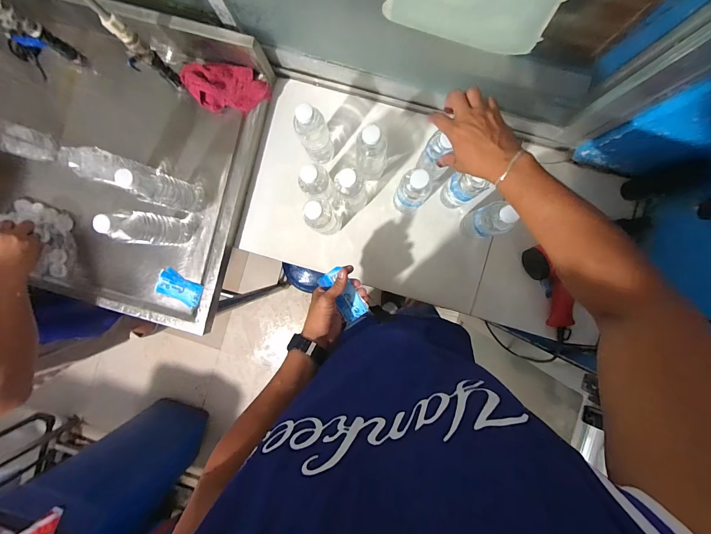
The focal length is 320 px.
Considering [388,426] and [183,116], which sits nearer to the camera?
[388,426]

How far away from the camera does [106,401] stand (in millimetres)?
1504

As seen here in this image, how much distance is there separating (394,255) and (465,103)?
1.143ft

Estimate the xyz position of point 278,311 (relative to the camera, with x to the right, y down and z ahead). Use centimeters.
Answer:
(-38.1, 21.8, 156.3)

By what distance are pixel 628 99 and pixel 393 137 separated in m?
0.424

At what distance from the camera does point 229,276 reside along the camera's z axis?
1479 millimetres

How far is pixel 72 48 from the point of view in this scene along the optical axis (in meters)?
0.680

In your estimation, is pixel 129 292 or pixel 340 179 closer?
pixel 340 179

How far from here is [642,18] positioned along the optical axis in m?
0.611

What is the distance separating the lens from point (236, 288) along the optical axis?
1528mm

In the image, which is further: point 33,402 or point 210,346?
point 33,402

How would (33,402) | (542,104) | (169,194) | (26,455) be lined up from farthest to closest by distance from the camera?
(33,402) → (26,455) → (542,104) → (169,194)

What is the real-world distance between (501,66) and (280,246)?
0.621 metres

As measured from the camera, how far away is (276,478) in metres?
0.284

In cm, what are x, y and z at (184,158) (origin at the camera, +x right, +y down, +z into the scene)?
(-38.6, -24.3, 71.0)

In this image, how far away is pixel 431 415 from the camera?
12.85 inches

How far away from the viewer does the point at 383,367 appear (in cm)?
44.6

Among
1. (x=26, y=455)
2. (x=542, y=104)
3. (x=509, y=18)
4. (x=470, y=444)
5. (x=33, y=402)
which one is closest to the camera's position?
(x=470, y=444)

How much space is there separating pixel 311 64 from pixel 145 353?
1514 millimetres

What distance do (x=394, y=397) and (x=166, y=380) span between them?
5.130 feet

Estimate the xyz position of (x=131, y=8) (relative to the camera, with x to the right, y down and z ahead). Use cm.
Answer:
(-41.5, -47.8, 58.5)

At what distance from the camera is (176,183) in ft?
2.068

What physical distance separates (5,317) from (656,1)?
53.07 inches
